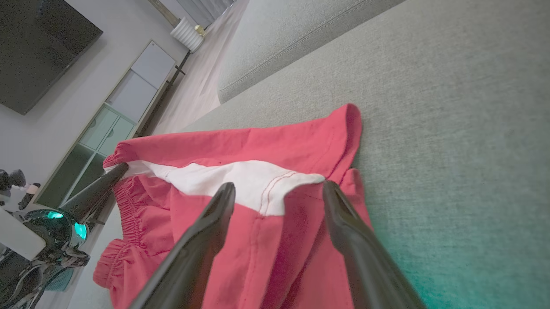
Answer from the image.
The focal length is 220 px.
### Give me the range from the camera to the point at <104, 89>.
It's 2274 millimetres away.

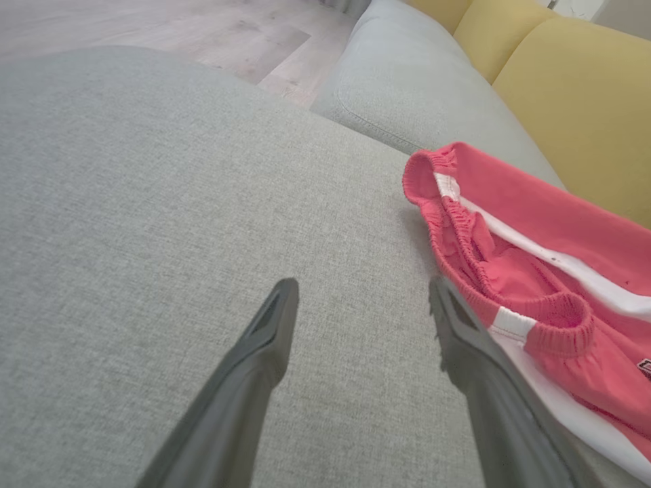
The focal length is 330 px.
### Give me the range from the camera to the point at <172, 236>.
It's 182 millimetres away.

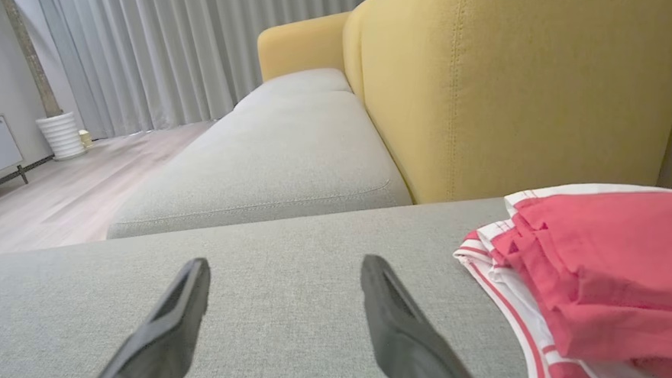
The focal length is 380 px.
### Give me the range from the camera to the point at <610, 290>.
It's 174 millimetres away.

